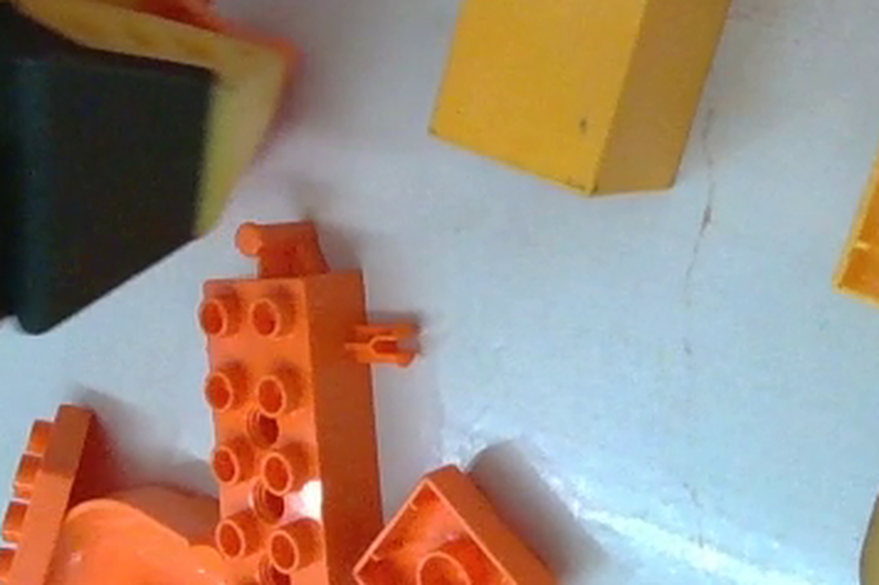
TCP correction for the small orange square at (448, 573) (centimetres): right by 1; down by 8
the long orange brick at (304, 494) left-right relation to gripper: left
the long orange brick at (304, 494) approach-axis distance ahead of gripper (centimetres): 8
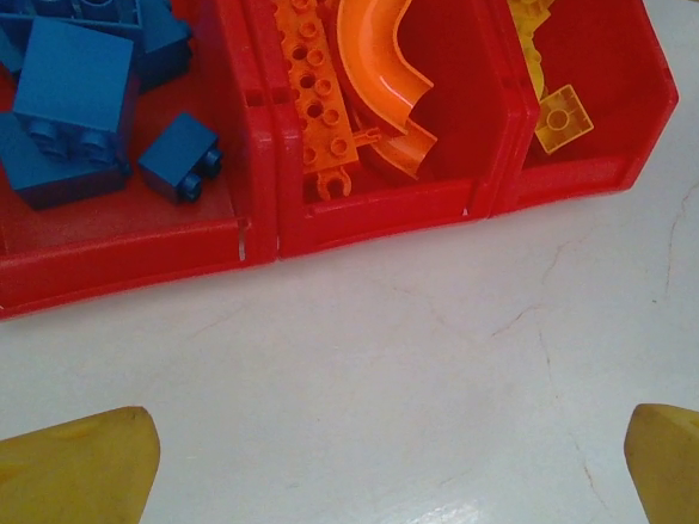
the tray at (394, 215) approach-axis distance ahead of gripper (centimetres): 15
